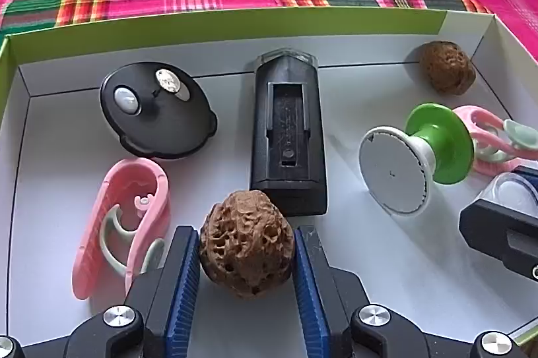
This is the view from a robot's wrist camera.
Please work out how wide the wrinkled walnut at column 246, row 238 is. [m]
0.026 m wide.
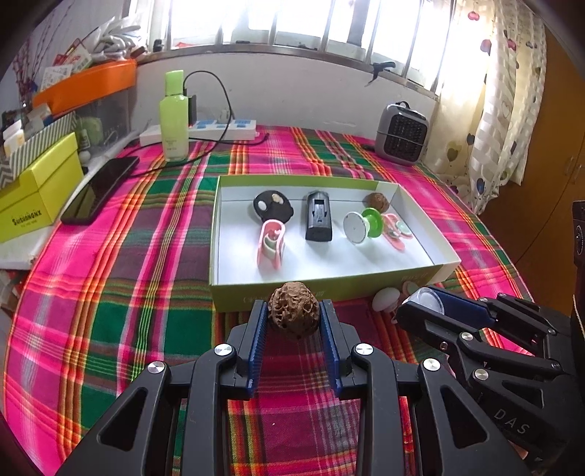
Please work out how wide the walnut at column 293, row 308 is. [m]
0.024 m wide.
